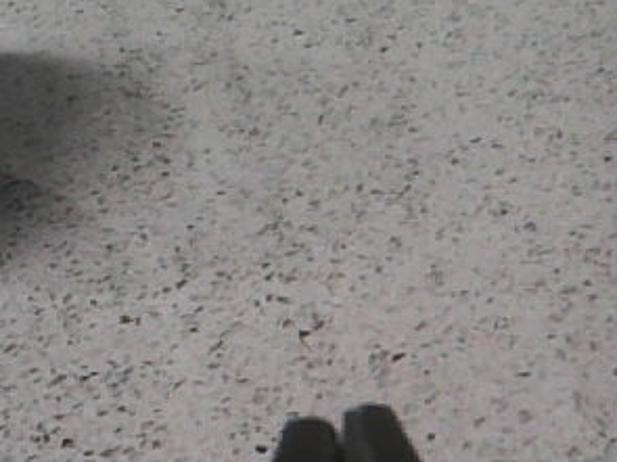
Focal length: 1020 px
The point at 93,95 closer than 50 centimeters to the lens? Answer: yes
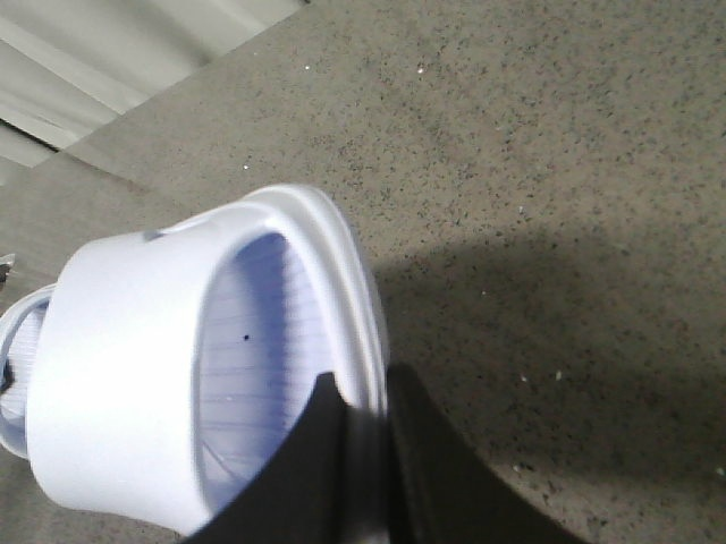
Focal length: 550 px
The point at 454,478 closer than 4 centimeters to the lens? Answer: no
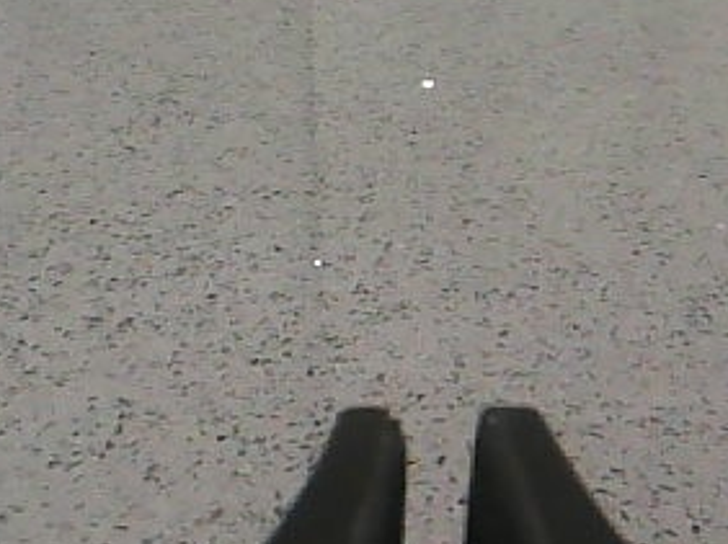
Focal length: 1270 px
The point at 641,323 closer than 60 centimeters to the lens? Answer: yes
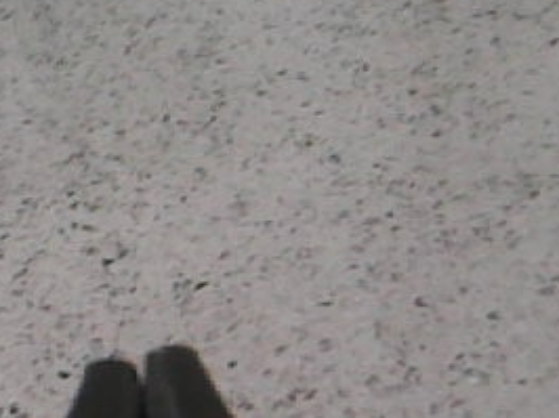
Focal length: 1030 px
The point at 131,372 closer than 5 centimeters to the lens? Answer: no
